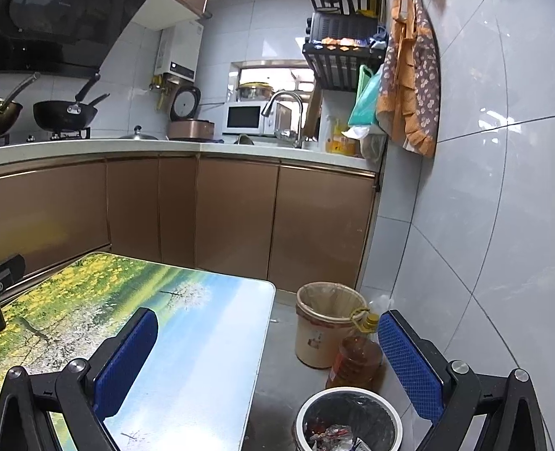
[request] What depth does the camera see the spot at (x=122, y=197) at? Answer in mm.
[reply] About 868 mm.
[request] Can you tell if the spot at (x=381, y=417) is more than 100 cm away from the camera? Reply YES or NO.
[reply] NO.
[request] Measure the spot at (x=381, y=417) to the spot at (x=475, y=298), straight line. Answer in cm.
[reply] About 38 cm.
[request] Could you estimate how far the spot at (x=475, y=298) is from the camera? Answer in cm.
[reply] About 34 cm.
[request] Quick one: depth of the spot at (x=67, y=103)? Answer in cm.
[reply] About 66 cm.
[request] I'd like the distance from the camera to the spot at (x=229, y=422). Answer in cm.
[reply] About 26 cm.
